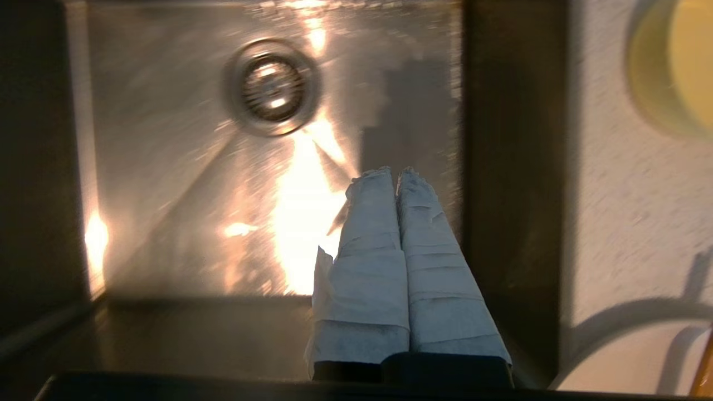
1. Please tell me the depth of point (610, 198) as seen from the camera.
25.4 centimeters.
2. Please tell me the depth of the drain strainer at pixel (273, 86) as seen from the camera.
46.1 centimeters.
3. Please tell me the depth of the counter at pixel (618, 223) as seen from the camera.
25.3 centimeters.
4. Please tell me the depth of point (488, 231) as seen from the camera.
37.2 centimeters.
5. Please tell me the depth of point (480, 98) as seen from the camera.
39.8 centimeters.
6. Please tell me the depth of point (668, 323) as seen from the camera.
23.7 centimeters.
